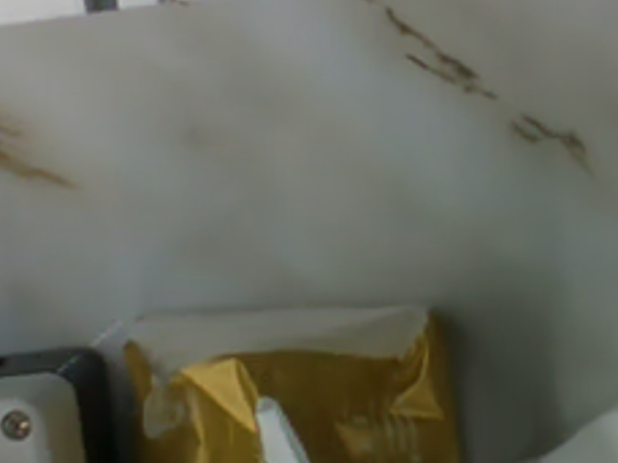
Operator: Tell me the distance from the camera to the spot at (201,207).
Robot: Approx. 13.6 in.
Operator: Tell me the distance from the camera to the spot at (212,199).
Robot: Approx. 13.6 in.
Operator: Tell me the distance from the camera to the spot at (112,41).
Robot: Approx. 13.6 in.
